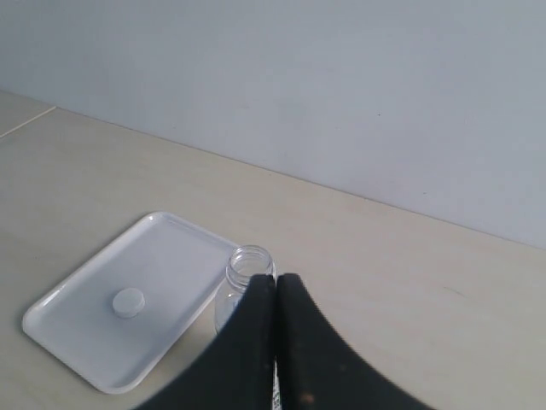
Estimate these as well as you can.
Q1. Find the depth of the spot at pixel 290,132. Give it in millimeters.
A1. 726 mm

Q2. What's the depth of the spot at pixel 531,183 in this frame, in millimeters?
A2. 596 mm

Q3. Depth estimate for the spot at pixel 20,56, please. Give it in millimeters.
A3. 921 mm

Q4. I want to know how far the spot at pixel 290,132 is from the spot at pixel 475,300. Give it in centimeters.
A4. 38.0 cm

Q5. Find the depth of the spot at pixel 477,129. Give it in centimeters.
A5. 58.2 cm

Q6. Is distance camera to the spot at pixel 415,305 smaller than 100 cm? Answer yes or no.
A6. yes

